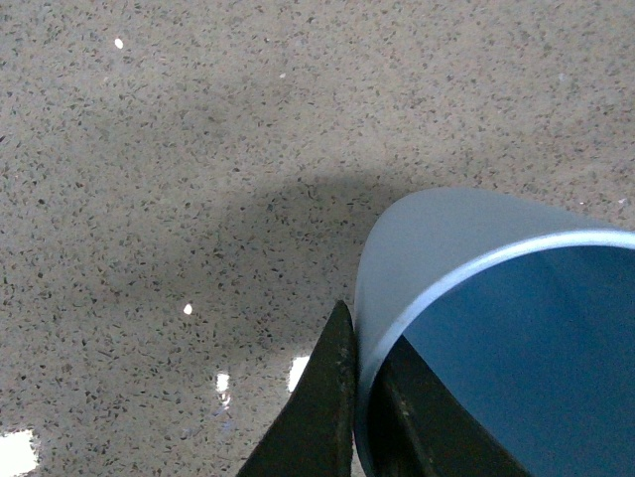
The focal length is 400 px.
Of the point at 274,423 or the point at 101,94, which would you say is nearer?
the point at 274,423

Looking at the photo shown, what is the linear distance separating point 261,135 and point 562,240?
0.517 ft

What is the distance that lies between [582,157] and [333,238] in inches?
5.89

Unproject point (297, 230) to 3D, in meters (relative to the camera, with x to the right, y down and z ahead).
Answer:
(-0.010, -0.007, 0.196)

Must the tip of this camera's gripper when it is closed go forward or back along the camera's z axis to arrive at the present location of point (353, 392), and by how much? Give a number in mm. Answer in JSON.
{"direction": "back", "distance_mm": 31}

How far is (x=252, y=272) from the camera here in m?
0.192

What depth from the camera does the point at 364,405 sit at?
7.8cm

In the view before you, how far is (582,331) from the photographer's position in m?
0.121

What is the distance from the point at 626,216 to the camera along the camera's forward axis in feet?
0.728

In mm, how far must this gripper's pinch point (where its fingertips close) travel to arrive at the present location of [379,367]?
28

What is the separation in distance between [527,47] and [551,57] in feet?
0.050

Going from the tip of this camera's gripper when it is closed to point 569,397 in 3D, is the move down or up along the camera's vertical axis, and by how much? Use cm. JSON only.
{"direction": "down", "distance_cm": 2.7}

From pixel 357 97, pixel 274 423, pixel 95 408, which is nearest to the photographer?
pixel 274 423

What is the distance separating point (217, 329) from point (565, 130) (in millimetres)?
216

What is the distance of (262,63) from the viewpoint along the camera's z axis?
0.658 feet

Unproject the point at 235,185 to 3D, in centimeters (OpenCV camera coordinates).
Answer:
(-4.0, -2.9, 19.4)

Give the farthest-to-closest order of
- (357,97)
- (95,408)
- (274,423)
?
(357,97) > (95,408) > (274,423)

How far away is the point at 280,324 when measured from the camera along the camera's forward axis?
19.3 cm

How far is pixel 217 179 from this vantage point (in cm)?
19.3

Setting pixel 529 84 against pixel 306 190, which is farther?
pixel 529 84

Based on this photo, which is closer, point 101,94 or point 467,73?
point 101,94

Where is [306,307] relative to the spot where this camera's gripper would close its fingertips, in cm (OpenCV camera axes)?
(-1.6, 1.2, 9.3)

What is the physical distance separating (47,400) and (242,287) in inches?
3.91

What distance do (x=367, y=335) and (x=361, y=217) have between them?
0.415 ft

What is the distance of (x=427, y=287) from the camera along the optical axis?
0.070m

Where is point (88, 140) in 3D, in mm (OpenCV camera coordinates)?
(-109, -49, 187)

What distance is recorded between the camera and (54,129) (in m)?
0.185
